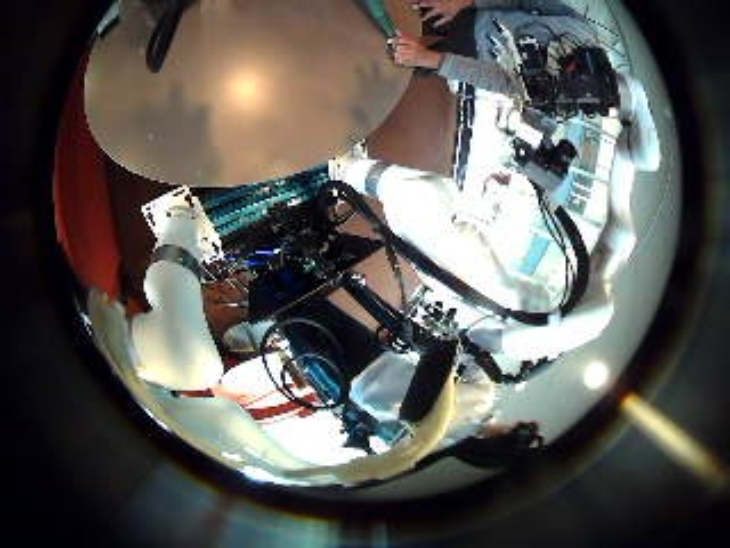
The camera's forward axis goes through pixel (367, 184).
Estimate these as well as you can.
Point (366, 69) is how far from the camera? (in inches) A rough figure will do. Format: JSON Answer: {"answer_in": 14}
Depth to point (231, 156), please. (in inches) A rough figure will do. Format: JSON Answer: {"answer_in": 9}
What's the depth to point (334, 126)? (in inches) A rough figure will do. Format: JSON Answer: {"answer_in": 14}
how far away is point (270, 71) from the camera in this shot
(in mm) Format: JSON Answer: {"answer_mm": 234}
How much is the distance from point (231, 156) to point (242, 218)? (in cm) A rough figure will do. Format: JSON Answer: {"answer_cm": 17}
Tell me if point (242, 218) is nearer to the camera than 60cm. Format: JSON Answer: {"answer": true}
